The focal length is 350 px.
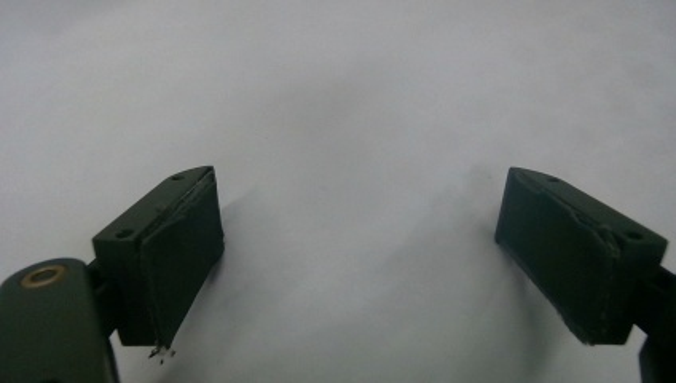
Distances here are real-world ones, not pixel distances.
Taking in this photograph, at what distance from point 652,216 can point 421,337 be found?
84mm

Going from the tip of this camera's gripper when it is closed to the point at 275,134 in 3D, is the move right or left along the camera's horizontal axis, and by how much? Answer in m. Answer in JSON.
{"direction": "left", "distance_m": 0.031}

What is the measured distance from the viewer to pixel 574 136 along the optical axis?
0.393 feet

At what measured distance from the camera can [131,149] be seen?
115mm

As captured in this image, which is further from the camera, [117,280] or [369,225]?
[369,225]

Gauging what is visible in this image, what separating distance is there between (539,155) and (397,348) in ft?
0.26

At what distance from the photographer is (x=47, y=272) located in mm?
59

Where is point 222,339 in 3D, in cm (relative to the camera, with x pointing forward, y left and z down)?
(9.2, 3.1, 3.9)

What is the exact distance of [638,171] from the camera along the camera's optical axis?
4.50 inches

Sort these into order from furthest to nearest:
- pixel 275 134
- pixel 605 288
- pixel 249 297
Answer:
pixel 275 134 → pixel 249 297 → pixel 605 288

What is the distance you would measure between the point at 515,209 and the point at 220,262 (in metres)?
0.08

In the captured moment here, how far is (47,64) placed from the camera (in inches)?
5.10

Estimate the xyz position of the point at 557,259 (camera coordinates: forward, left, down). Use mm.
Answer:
(72, -46, 14)

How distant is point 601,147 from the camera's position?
0.387 feet

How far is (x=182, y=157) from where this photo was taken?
11.4 cm

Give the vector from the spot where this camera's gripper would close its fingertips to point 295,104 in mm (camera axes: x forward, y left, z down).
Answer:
(12, 25, -33)

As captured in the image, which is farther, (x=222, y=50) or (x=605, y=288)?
(x=222, y=50)

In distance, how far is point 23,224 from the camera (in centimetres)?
10.4

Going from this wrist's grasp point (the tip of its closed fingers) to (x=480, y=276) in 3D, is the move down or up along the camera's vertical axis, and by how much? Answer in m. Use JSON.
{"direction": "down", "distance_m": 0.023}

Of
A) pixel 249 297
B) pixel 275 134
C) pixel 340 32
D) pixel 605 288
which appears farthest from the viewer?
pixel 340 32

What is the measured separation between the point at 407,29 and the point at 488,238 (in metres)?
0.09

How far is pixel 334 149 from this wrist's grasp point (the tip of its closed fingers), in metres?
0.02

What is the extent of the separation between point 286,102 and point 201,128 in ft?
0.10

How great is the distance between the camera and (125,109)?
122 millimetres

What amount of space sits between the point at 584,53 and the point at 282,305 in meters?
0.15

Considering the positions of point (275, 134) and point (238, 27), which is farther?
point (238, 27)

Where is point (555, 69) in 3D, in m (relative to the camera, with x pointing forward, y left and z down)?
(0.132, -0.084, -0.047)
